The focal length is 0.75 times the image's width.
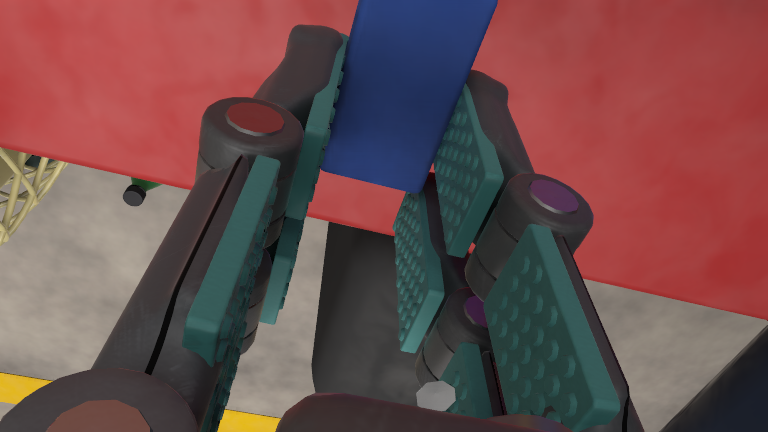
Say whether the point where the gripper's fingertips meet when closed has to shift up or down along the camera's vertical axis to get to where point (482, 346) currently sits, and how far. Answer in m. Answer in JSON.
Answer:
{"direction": "down", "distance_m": 0.034}

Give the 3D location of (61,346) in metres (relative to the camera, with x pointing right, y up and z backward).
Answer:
(-0.903, -0.366, -1.631)

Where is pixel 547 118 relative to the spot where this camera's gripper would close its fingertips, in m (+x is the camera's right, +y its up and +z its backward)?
(0.079, 0.037, -0.136)

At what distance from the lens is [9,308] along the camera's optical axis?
153.8 cm

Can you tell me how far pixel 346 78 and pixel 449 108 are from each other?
2.3 centimetres

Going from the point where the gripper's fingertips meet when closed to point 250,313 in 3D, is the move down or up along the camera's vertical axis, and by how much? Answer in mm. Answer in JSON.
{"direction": "down", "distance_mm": 27}

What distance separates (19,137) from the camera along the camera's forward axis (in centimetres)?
27.8

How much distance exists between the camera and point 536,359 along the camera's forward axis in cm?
8.1

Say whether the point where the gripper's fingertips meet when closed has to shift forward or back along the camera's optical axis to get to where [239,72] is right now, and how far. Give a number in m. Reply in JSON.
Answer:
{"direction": "forward", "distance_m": 0.122}

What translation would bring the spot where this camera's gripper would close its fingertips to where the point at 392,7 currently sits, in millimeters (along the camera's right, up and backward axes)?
(4, 32, 22)

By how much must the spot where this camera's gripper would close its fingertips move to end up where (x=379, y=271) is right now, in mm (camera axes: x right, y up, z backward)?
(-1, -58, -388)

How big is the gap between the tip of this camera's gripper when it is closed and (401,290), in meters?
0.027

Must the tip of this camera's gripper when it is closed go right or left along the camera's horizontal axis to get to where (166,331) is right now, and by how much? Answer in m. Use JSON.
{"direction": "left", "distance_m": 0.020}

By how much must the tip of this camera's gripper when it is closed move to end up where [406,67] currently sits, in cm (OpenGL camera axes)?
(0.7, 2.2, 1.4)

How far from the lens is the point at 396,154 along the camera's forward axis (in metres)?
0.134

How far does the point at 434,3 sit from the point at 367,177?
43 millimetres

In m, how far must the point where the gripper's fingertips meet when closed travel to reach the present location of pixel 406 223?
0.021

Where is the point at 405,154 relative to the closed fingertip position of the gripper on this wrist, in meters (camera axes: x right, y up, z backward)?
(0.008, 0.006, 0.002)

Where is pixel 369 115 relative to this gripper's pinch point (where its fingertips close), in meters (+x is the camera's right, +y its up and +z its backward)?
(0.000, 0.014, 0.008)

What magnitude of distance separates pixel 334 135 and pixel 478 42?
0.037m
